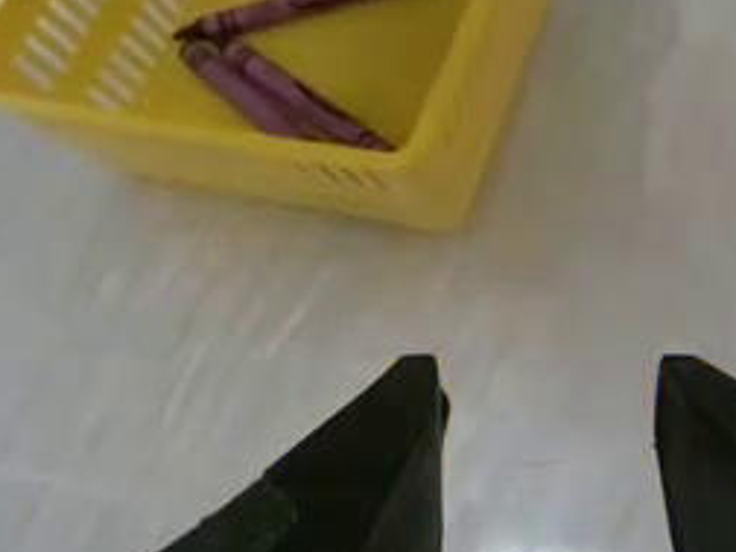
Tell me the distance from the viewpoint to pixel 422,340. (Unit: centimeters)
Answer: It's about 24.5 cm away.
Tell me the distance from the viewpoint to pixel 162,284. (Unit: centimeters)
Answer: It's about 28.8 cm away.
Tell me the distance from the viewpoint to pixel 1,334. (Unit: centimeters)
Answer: It's about 30.5 cm away.
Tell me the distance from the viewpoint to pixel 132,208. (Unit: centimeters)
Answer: It's about 30.6 cm away.
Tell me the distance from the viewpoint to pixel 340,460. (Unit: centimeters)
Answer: It's about 7.9 cm away.
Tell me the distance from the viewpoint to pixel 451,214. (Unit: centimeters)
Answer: It's about 24.0 cm away.
